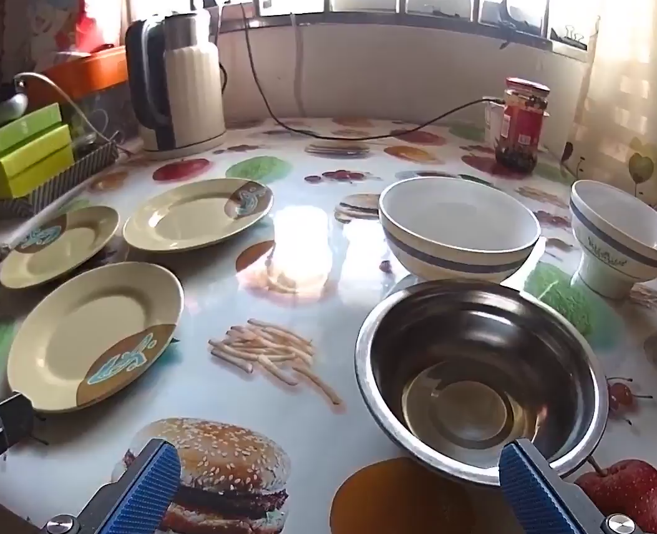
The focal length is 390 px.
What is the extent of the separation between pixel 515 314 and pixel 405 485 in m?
0.115

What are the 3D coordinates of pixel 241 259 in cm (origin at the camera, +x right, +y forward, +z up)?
(-7.1, 30.9, 0.7)

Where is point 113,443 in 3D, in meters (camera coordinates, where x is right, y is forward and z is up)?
(-0.119, 0.169, -0.091)

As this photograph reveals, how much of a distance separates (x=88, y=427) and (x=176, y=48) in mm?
526

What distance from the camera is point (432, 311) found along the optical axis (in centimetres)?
20.7

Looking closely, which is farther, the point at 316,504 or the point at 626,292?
the point at 626,292

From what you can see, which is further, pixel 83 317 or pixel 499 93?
pixel 499 93

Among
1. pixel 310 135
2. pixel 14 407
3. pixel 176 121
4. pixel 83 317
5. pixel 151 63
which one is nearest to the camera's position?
pixel 14 407

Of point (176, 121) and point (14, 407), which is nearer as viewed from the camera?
point (14, 407)

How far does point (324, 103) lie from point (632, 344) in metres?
0.679

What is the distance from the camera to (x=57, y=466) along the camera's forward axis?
6.03 inches

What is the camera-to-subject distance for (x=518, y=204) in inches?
10.20

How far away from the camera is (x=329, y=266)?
29.7 centimetres

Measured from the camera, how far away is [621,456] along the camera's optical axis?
0.147 metres

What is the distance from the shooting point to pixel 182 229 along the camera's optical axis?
0.341 metres

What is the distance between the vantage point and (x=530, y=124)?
1.516ft

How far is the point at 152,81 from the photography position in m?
0.483

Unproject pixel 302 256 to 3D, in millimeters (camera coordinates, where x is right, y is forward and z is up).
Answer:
(-21, 310, 9)

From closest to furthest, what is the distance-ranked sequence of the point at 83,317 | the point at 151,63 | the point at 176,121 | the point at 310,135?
the point at 83,317 < the point at 151,63 < the point at 176,121 < the point at 310,135

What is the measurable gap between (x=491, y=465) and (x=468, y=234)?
17.0 cm

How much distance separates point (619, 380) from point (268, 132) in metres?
0.622

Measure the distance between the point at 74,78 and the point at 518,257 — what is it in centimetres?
75.8

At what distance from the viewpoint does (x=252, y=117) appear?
2.476ft
